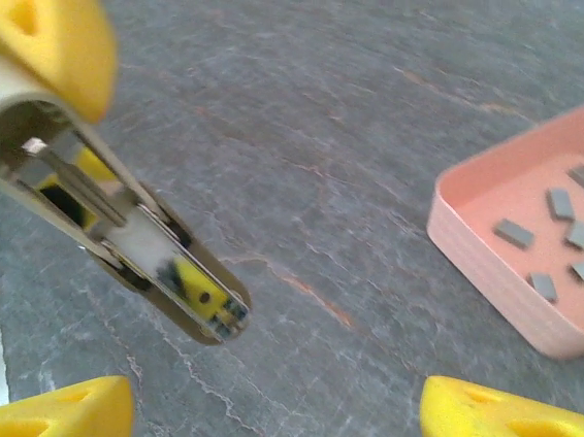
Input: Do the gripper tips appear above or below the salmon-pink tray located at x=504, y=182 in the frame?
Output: The gripper tips appear below the salmon-pink tray located at x=504, y=182 in the frame.
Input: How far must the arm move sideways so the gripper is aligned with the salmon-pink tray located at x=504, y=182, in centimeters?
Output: 17.5 centimeters right, roughly.
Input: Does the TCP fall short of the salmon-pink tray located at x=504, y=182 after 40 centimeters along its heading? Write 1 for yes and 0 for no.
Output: 0
